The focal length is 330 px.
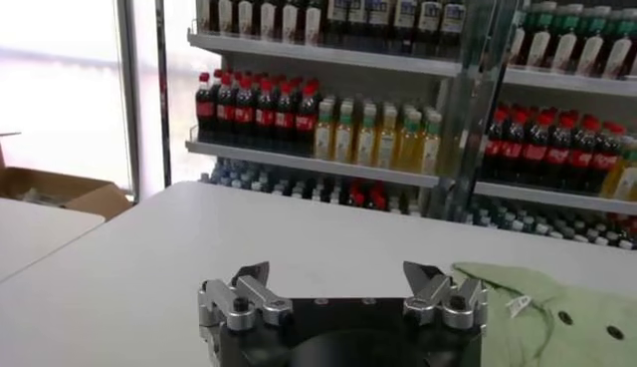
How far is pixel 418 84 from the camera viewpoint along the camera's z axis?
133.9 cm

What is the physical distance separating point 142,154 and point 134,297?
6.103 ft

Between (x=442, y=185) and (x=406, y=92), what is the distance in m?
0.485

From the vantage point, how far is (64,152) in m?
2.019

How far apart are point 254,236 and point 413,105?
93.9 centimetres

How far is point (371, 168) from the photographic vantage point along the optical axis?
3.649 ft

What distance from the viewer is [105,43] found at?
176.3 cm

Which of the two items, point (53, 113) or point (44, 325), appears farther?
point (53, 113)

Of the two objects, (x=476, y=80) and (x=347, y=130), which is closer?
(x=476, y=80)

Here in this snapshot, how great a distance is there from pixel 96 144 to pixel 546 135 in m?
2.285

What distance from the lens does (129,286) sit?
0.356 metres

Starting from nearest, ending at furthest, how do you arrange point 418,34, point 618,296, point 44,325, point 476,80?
1. point 44,325
2. point 618,296
3. point 476,80
4. point 418,34

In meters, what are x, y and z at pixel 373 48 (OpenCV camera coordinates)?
(0.177, -0.448, 1.049)

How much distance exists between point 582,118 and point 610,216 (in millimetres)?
418

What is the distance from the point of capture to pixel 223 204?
0.564m

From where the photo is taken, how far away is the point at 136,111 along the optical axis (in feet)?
6.102

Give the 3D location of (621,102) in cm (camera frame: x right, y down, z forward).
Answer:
(117.8, -33.5, 126.6)

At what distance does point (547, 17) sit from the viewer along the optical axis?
0.972m

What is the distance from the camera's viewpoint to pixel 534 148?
41.21 inches

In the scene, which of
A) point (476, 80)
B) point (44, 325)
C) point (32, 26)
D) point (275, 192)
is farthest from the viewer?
point (32, 26)

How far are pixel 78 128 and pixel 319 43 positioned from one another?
1703 mm

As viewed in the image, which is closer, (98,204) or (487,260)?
(487,260)

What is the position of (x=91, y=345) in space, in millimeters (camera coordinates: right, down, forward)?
(-198, 136, 283)
